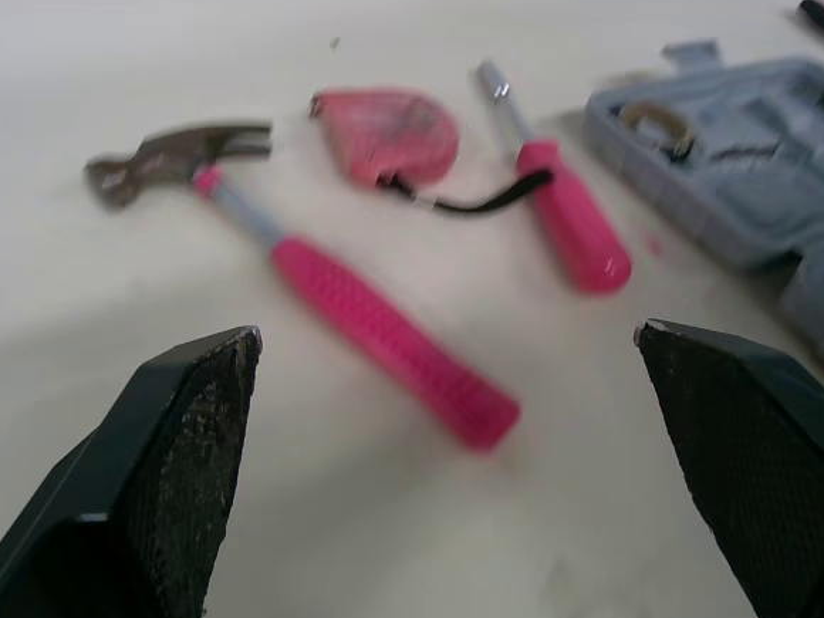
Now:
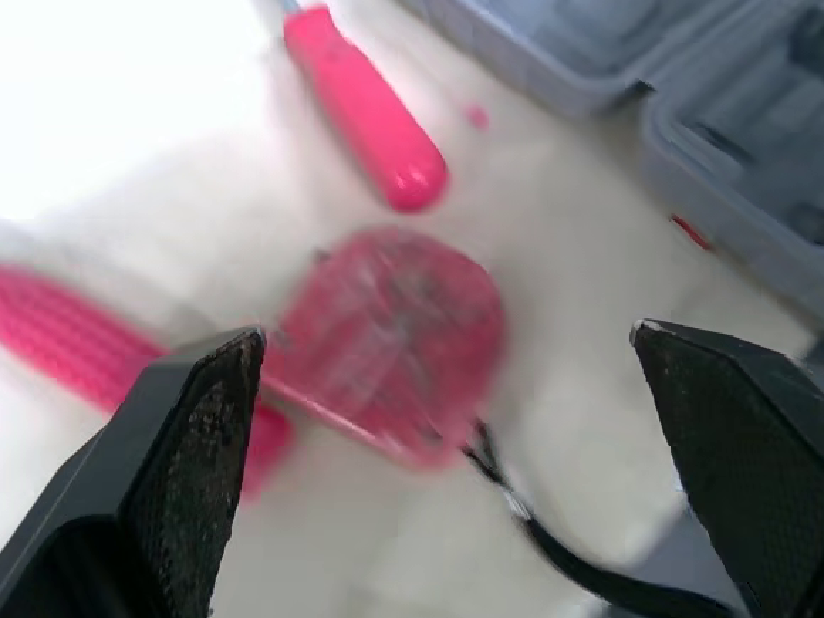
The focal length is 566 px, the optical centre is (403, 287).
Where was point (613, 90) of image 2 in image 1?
[773, 250]
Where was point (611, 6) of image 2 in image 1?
[759, 201]
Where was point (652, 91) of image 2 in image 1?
[802, 259]
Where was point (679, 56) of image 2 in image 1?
[820, 242]
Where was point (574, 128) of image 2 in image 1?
[730, 274]
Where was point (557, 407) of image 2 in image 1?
hidden
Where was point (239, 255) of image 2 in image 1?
[475, 285]
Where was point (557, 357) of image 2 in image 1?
hidden
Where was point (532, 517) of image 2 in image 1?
hidden
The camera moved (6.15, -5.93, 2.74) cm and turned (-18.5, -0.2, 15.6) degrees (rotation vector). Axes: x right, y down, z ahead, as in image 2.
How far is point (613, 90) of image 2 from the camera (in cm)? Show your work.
In image 1: (773, 250)
Lens distortion: small
Corrected for the turn = (773, 250) rotated by (18.5, 0.2, -15.6) degrees = (764, -57)
Shift in x = 764 - 613 = 151 px
Pixels from centre = 764 - 403 = 361 px
Depth = (focal length * move right - pixels from centre * move ahead) / shift = (566 * 6.15 - 361 * 2.74) / 151 = (3480.9 - 989.14) / 151 = 2491.76 / 151 = 16.5 cm
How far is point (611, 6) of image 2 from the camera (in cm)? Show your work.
In image 1: (759, 201)
Lens distortion: small
Corrected for the turn = (759, 201) rotated by (18.5, 0.2, -15.6) degrees = (744, -114)
Shift in x = 744 - 611 = 133 px
Pixels from centre = 744 - 403 = 341 px
Depth = (focal length * move right - pixels from centre * move ahead) / shift = (566 * 6.15 - 341 * 2.74) / 133 = (3480.9 - 934.34) / 133 = 2546.56 / 133 = 19.1 cm
